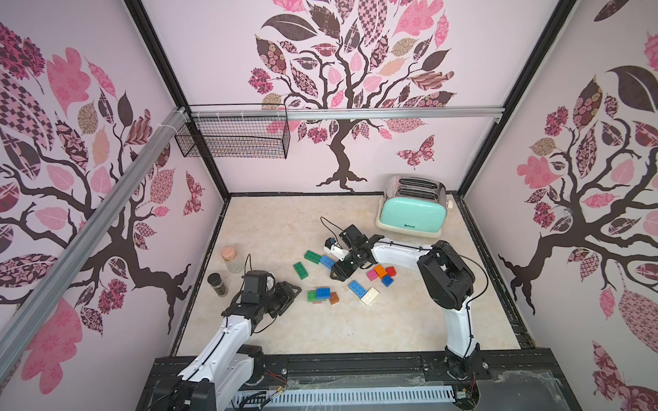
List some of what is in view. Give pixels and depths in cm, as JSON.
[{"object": "white lego plate brick", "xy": [369, 296], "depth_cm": 88.6}, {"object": "small dark labelled bottle", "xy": [214, 279], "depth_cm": 83.8}, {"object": "black enclosure frame", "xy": [160, 388], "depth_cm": 40.5}, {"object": "black wire basket", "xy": [261, 139], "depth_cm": 83.2}, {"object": "mint green toaster", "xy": [415, 206], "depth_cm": 95.7}]
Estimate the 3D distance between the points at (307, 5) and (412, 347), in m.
1.080
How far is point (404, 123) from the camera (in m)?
1.012
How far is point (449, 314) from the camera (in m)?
0.579
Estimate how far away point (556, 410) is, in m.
0.697
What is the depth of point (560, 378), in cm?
74.3
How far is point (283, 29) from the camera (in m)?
0.753
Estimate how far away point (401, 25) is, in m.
0.753
